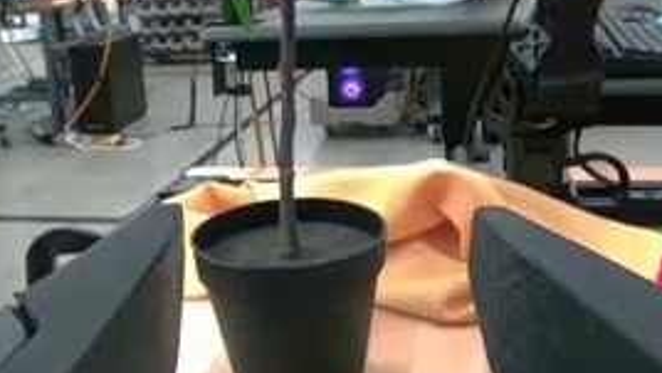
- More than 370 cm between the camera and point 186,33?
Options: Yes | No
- Yes
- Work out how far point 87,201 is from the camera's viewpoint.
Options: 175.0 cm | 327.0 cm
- 327.0 cm
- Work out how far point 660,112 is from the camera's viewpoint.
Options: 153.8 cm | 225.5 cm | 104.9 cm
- 104.9 cm
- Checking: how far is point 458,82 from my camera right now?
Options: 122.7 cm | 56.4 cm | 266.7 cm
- 122.7 cm
